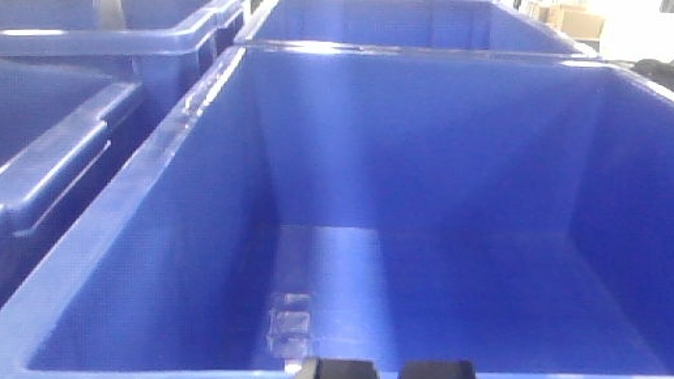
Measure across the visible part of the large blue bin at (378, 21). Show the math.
Physical size: about 35.2 cm
Opposite edges: (252, 17), (549, 27)
Size in pixels = sqrt((549 - 252)^2 + (27 - 17)^2) = 297 px
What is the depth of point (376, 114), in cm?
58.6
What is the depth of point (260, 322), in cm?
47.4
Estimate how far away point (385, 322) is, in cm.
48.6
